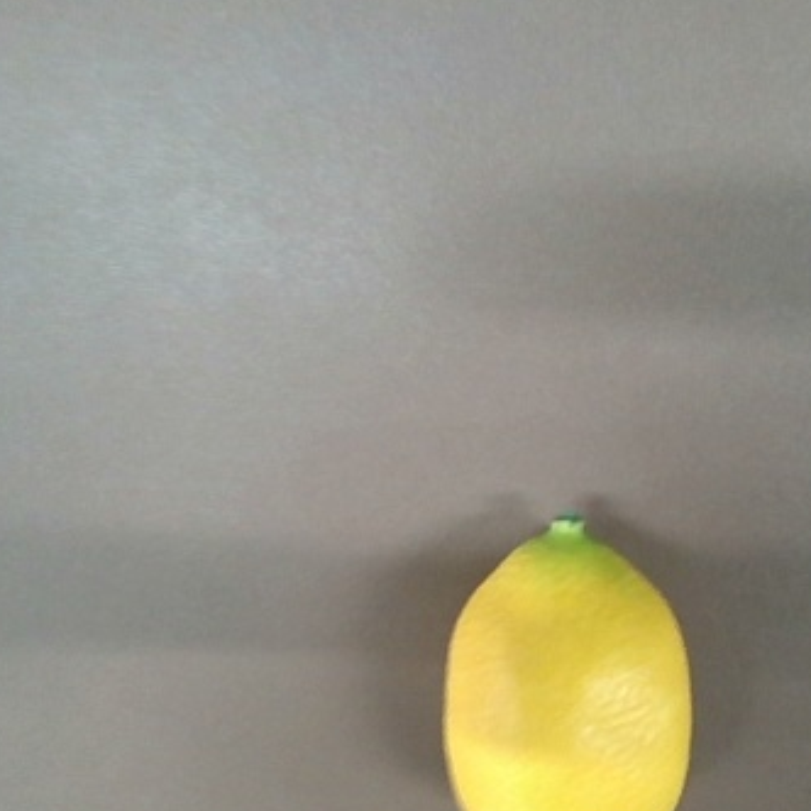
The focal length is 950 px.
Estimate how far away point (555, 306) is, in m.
0.243
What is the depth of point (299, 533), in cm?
26.2
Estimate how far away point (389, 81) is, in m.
0.227
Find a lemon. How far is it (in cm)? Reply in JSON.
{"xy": [570, 677], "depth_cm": 21.9}
